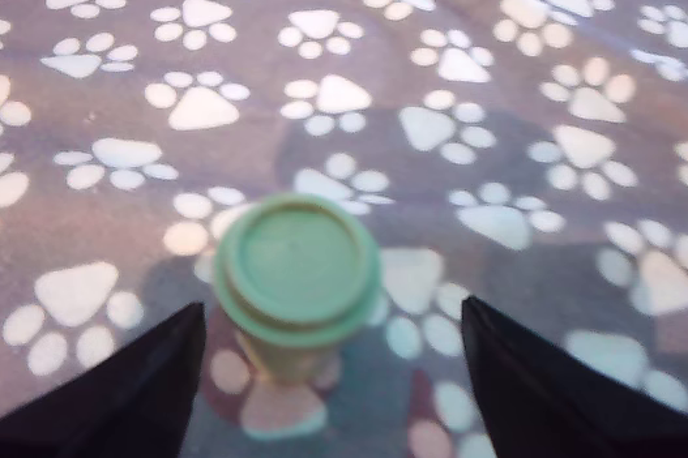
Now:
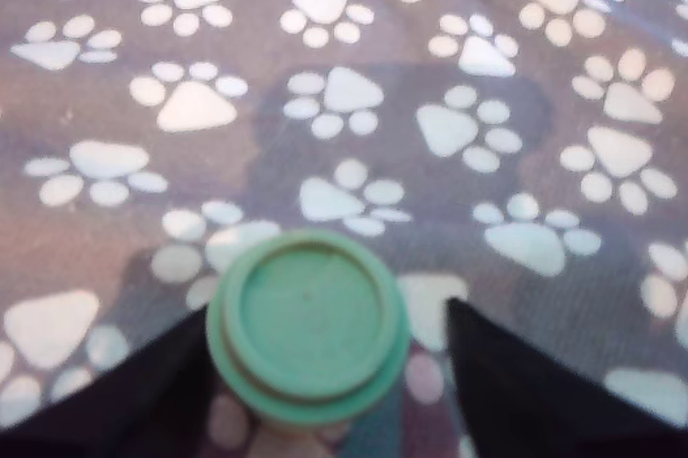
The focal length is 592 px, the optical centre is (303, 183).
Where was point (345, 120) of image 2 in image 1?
[336, 120]
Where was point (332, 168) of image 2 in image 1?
[324, 161]
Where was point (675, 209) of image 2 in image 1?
[634, 195]
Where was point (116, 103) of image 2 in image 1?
[133, 106]
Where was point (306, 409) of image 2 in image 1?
[294, 334]
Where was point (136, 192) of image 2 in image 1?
[150, 179]
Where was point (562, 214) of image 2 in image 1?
[529, 199]
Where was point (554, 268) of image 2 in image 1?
[520, 243]
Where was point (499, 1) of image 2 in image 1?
[476, 18]
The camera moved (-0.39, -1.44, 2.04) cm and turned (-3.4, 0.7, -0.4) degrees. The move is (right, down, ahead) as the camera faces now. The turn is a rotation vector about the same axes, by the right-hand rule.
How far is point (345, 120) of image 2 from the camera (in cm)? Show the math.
Match in image 1: (336, 120)
Lens distortion: small
Corrected for the turn = (336, 120) rotated by (3.4, -0.7, 0.4) degrees = (330, 84)
Disparity in y = 84 - 120 = -36 px
Pixels from centre = 84 - 183 = -99 px
Depth = (focal length * move down - pixels from centre * move ahead) / disparity = (592 * (-1.44) - (-99) * 2.04) / (-36) = (-852.48 - (-201.96)) / (-36) = -650.52 / (-36) = 18.1 cm
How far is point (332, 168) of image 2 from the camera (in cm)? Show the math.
Match in image 1: (324, 161)
Lens distortion: small
Corrected for the turn = (324, 161) rotated by (3.4, -0.7, 0.4) degrees = (317, 126)
Disparity in y = 126 - 168 = -42 px
Pixels from centre = 126 - 183 = -57 px
Depth = (focal length * move down - pixels from centre * move ahead) / disparity = (592 * (-1.44) - (-57) * 2.04) / (-42) = (-852.48 - (-116.28)) / (-42) = -736.2 / (-42) = 17.5 cm
